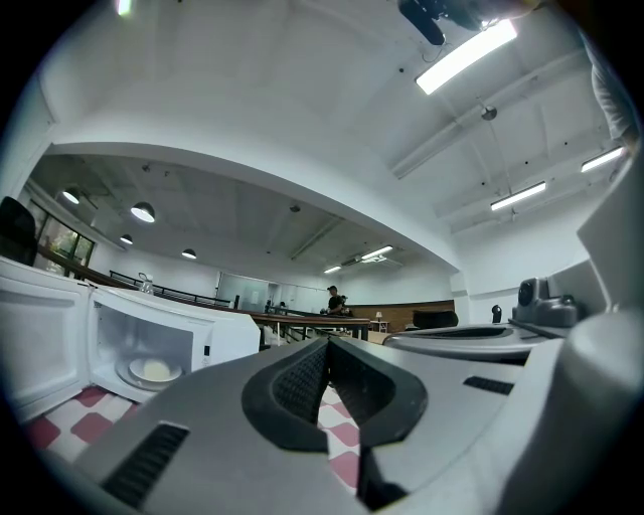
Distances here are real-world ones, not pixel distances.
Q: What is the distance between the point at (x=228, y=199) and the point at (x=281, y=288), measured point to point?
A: 348 cm.
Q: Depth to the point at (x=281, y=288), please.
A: 542 cm.
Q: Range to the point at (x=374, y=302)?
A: 504 cm.
